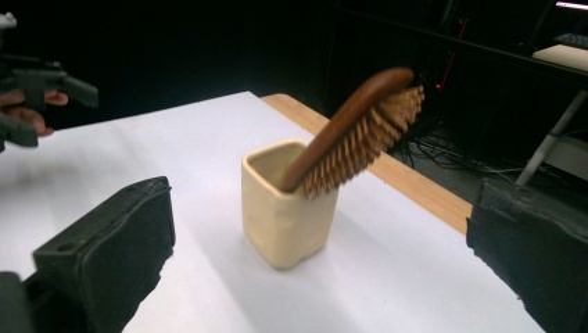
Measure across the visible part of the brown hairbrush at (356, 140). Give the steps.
Real size ≈ 4.2 cm
Endpoints: (333, 117), (375, 159)
Apparent size = √((375 - 333)² + (159 - 117)²) = 59 px
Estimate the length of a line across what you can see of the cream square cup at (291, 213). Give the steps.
Real size ≈ 13.1 cm
Endpoints: (251, 153), (317, 251)
Apparent size = √((317 - 251)² + (251 - 153)²) = 118 px
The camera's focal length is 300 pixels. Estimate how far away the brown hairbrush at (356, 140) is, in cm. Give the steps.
Depth = focal length × real size / apparent size = 300 × 4.2 / 59 = 21.4 cm
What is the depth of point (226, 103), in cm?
64.9
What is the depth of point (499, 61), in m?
0.890
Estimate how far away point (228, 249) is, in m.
0.346
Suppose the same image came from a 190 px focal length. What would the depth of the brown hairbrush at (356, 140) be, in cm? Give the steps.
Depth = focal length × real size / apparent size = 190 × 4.2 / 59 = 13.5 cm
